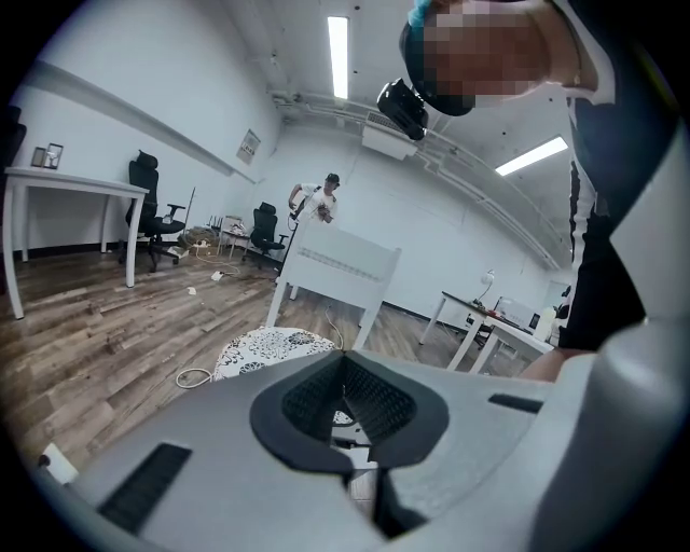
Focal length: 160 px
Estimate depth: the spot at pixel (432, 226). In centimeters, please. 313
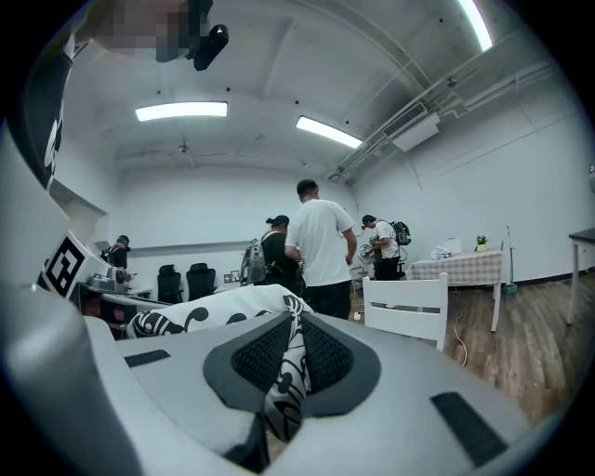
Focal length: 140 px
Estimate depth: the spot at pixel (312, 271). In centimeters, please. 94
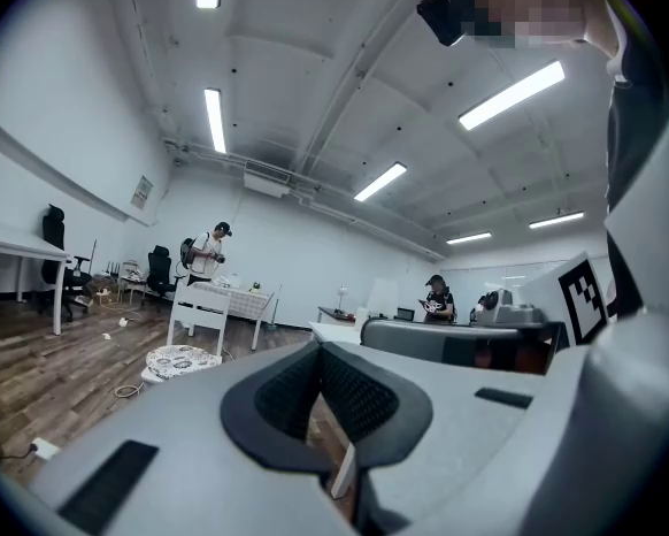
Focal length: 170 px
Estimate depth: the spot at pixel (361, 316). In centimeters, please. 144
